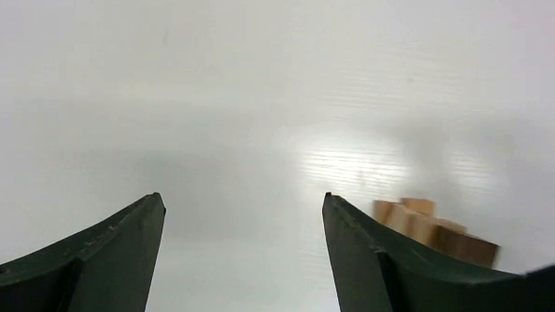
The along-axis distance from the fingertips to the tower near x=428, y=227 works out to 53 millimetres.
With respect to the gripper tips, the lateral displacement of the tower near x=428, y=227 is 135 millimetres to the right.
